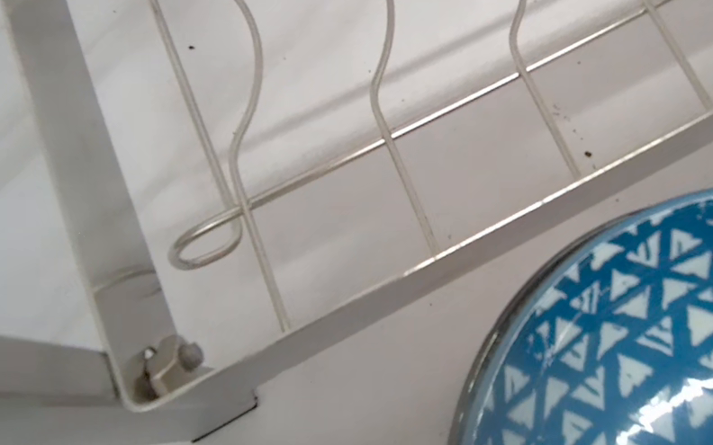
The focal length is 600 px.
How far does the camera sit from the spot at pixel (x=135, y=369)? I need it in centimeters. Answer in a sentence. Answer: The camera is 12.8 cm from the spot at pixel (x=135, y=369).
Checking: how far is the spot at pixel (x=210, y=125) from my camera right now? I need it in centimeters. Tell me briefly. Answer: 20.6 cm from the camera.
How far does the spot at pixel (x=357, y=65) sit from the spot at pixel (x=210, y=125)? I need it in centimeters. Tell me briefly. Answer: About 5.1 cm, straight-line.
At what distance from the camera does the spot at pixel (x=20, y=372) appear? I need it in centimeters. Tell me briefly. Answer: Estimated at 10.0 cm.
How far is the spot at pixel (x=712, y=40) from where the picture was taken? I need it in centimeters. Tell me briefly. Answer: Approximately 17.5 cm.
